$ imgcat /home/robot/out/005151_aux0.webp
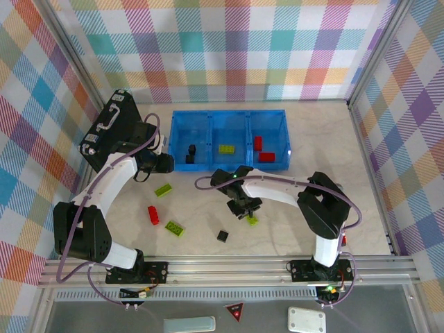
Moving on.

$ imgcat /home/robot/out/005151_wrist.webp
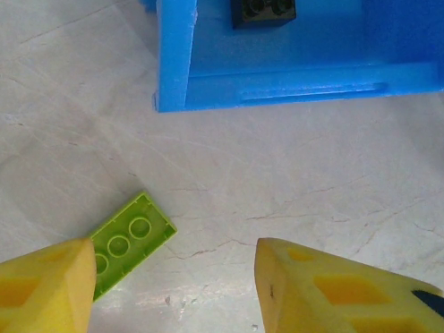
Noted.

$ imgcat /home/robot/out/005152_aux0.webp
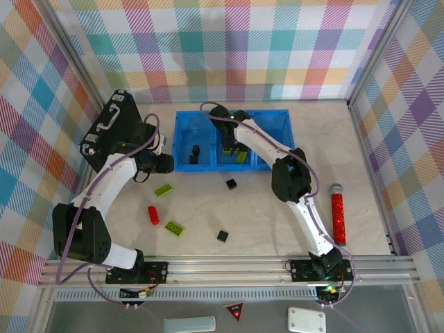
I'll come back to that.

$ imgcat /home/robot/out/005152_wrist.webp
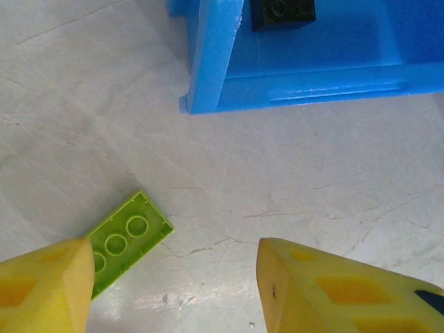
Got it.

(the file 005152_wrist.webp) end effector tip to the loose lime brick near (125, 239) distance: 12 centimeters
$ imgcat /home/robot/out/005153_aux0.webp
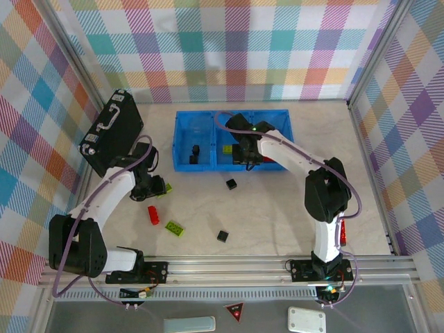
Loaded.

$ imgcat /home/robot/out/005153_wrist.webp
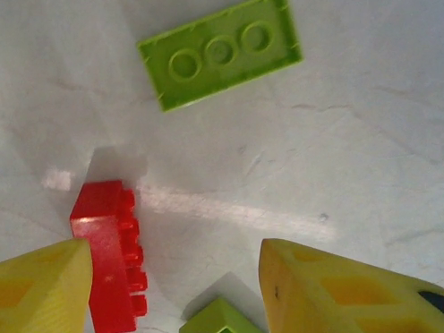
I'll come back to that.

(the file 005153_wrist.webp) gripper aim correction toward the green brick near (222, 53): 2 centimeters right / 3 centimeters up
